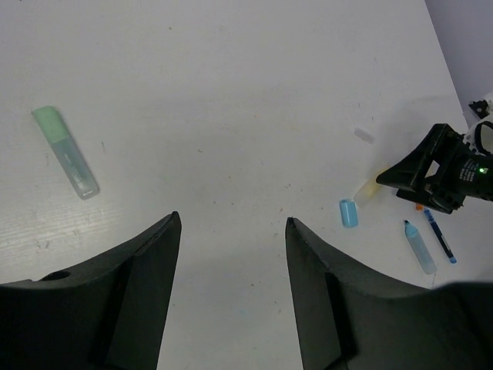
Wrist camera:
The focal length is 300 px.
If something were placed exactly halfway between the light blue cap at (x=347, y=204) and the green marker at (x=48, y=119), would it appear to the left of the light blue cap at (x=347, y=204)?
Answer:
Yes
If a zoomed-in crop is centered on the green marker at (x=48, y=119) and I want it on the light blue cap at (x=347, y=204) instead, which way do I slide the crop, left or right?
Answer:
Right
